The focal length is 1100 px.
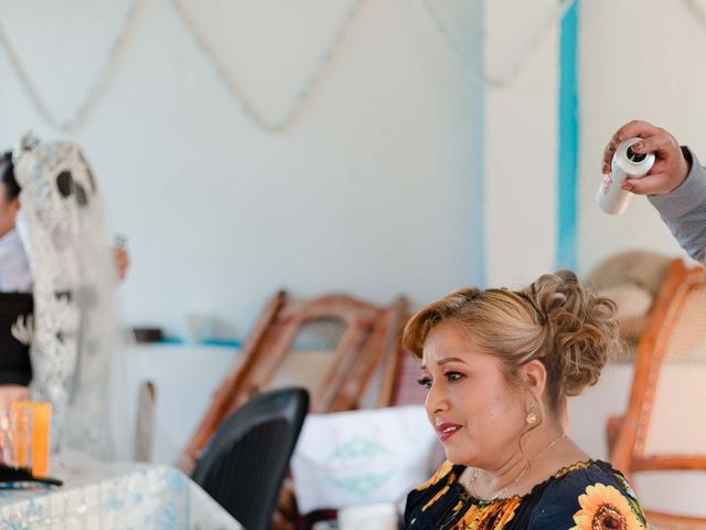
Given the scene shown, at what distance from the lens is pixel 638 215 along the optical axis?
3043 mm

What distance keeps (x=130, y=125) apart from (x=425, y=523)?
3822 mm

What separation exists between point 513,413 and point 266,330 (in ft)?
9.94

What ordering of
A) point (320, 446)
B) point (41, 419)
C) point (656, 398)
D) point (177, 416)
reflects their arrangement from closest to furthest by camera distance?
point (41, 419)
point (656, 398)
point (320, 446)
point (177, 416)

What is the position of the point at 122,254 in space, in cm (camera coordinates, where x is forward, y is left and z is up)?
(334, 70, 3)

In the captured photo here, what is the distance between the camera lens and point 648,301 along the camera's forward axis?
10.1ft

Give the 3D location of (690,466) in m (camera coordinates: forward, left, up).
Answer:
(2.83, -0.87, -0.52)

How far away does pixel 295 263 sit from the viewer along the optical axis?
15.3 ft

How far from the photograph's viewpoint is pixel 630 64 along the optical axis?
3.07 meters

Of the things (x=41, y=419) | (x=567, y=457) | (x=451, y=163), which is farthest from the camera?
(x=451, y=163)

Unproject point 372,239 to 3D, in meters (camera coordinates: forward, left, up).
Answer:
(4.44, -0.08, 0.11)

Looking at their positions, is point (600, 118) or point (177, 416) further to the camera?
point (177, 416)

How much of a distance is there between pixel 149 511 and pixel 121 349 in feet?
2.99

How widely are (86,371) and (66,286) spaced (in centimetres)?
24

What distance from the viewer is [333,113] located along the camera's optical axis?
452 cm

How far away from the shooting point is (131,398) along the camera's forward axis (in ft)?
10.5

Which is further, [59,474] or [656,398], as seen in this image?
[656,398]

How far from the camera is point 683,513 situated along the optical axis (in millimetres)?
2818

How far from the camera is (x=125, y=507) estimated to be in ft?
7.24

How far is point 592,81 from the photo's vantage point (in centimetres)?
328

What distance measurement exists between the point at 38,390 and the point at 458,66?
2.04m

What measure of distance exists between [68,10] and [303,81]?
1451 millimetres
